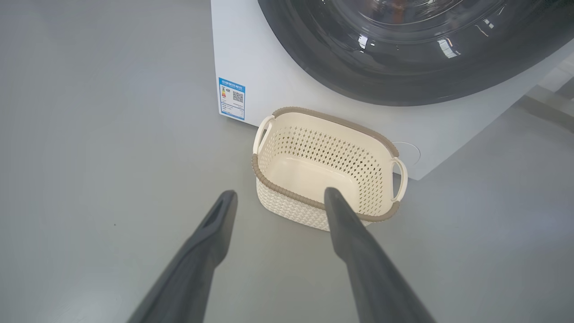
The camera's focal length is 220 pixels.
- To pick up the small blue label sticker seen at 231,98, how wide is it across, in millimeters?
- 65 millimeters
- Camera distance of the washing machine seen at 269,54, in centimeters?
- 41.3 centimeters
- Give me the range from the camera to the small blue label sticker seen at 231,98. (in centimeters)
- 51.7 centimeters
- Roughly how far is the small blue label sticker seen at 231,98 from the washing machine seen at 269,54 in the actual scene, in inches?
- 6.0 inches
